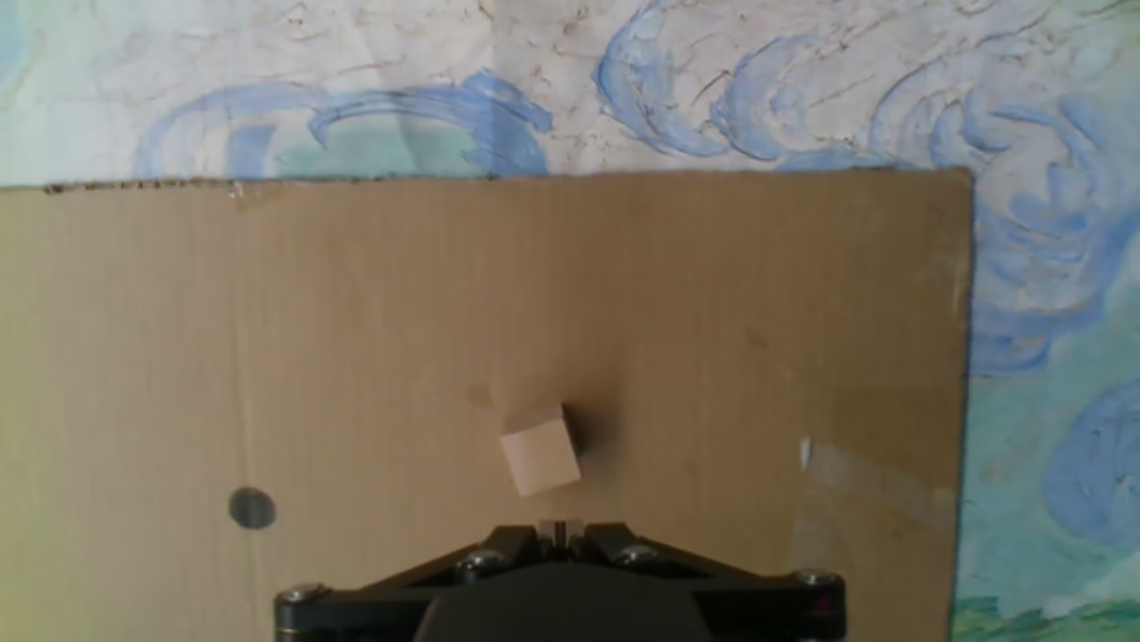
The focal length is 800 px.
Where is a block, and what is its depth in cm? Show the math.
Location: (537, 436)
Edge pixels: (528, 412), (550, 487)
Size in the image = √((550 − 528)² + (487 − 412)²) = 78 px
Real size ≈ 3.7 cm
Depth = focal length × real size / size in the image = 800 × 3.7 / 78 = 37.9 cm
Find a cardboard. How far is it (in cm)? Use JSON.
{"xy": [287, 339], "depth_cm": 38.1}
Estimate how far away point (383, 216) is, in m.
0.376
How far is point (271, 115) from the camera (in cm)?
37.1
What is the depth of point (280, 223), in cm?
37.4
